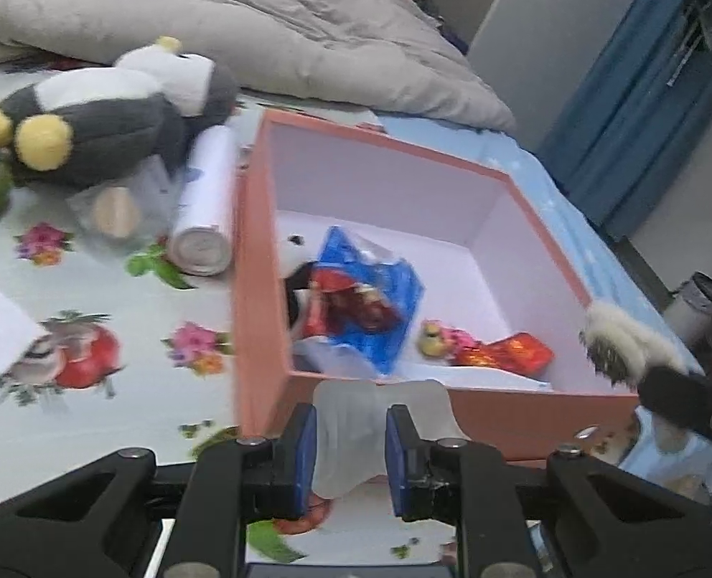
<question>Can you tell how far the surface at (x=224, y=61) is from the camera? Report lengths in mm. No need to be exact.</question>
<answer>About 728mm</answer>
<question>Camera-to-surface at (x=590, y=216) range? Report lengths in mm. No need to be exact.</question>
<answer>About 2364mm</answer>
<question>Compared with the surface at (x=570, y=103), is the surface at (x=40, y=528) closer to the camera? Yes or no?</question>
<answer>Yes</answer>
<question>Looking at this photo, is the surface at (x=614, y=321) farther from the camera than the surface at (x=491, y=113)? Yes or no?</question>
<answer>No</answer>
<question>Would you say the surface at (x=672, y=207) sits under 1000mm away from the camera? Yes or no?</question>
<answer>No</answer>
